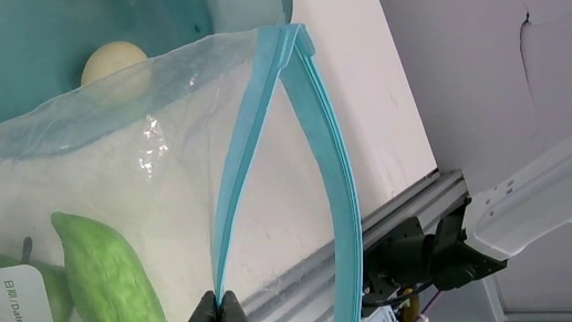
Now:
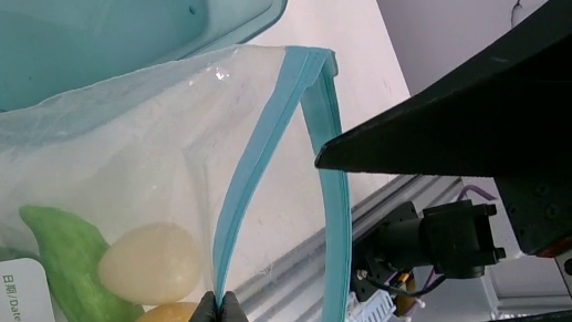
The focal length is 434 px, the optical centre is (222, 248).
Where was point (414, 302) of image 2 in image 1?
[417, 318]
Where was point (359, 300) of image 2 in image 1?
[361, 315]
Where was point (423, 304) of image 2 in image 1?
[426, 320]
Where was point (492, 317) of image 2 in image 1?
out of view
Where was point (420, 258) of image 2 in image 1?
[423, 274]
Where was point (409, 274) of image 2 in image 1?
[413, 290]
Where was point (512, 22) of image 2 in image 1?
[521, 39]
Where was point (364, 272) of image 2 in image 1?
[367, 289]
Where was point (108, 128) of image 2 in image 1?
[112, 141]
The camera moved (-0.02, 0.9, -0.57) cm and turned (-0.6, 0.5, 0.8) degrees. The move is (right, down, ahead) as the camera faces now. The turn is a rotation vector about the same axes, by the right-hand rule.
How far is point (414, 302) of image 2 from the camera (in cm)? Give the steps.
Same point in image 1: (417, 318)
Lens distortion: small
Without the rotation = (417, 318) rotated by (0.6, -0.5, -0.8) degrees = (413, 310)
Shift in y = 310 - 302 = 8 px, too small to triangulate
Depth by eye ≈ 60.8 cm
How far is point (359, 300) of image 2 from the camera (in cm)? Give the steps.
Same point in image 1: (361, 315)
Lens distortion: small
Without the rotation = (361, 315) rotated by (0.6, -0.5, -0.8) degrees = (358, 308)
Shift in y = 308 - 300 = 8 px, too small to triangulate
Depth by eye ≈ 53.6 cm
